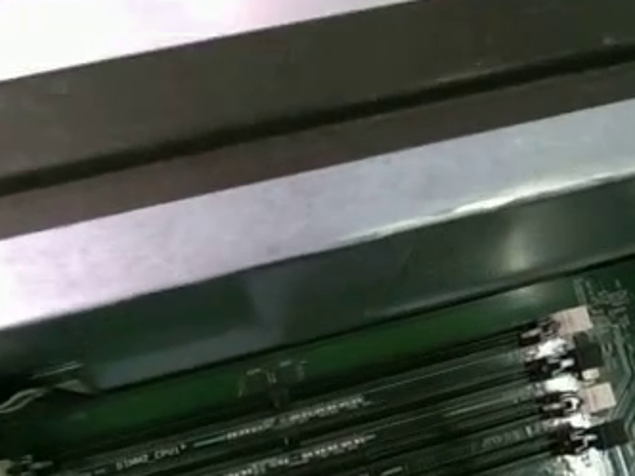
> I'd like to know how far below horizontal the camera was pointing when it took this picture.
74°
